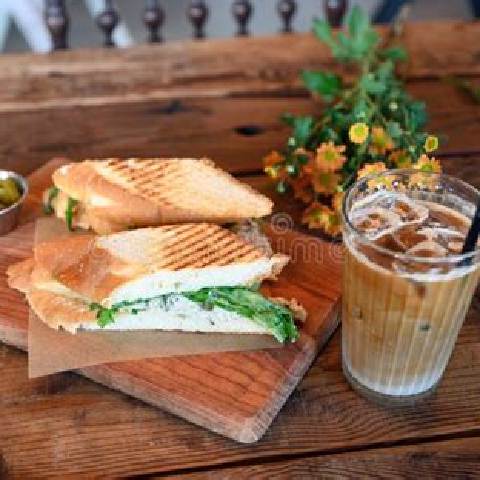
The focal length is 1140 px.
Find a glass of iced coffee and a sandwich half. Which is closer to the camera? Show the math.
Glass of iced coffee: at (406, 280), depth ≈ 57.1 cm
Sandwich half: at (156, 282), depth ≈ 63.9 cm
Compare the depths: 57.1 < 63.9
Closer to the camera: glass of iced coffee
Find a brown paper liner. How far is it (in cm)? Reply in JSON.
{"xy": [114, 342], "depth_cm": 63.9}
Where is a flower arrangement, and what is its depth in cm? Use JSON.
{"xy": [351, 125], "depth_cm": 75.1}
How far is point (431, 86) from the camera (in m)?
0.90
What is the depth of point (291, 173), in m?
0.74
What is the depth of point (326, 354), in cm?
64.6
